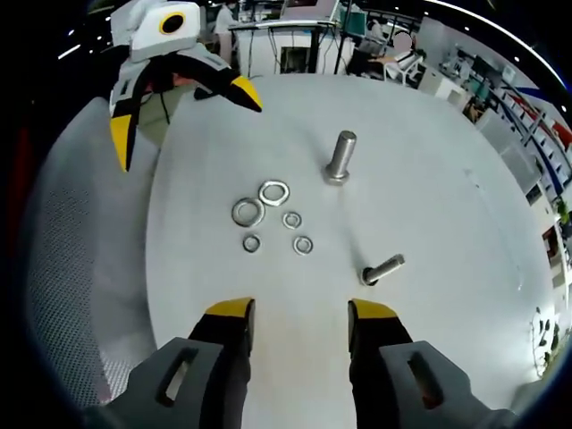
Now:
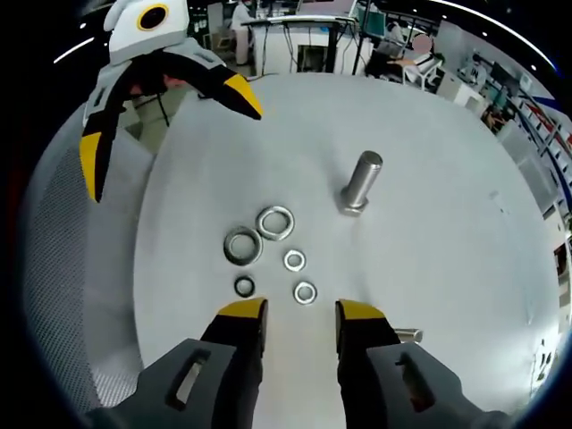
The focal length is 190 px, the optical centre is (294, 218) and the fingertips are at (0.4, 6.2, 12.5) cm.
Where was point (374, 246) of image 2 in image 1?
[357, 208]
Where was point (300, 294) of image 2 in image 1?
[298, 246]
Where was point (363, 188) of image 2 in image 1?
[343, 160]
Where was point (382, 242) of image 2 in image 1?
[364, 205]
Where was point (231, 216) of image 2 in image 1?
[234, 190]
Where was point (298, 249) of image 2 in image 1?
[294, 212]
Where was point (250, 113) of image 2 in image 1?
[253, 107]
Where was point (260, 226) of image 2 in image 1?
[261, 196]
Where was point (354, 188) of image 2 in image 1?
[336, 162]
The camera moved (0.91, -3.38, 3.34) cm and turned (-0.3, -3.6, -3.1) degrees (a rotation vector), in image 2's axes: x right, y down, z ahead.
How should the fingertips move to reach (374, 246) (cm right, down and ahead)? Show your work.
In image 1: (357, 208)
Lens distortion: too large to triangulate
Depth by eye ≈ 16.2 cm
Right of the camera ≈ 7.3 cm
Down from the camera ≈ 2.6 cm
From the fingertips = (right, down, depth) − fingertips = (7.3, 2.6, 16.2) − (0.4, 6.2, 12.5) = (6.9, -3.6, 3.7) cm
Would closing now pinch that exact spot? no
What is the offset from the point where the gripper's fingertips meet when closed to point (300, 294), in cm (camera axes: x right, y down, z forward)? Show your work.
In image 1: (298, 246)
Lens distortion: too large to triangulate
Depth by eye ≈ 14.1 cm
Right of the camera ≈ 0.5 cm
Down from the camera ≈ 6.0 cm
From the fingertips = (right, down, depth) − fingertips = (0.5, 6.0, 14.1) − (0.4, 6.2, 12.5) = (0.1, -0.2, 1.6) cm
Would closing now pinch that exact spot? no
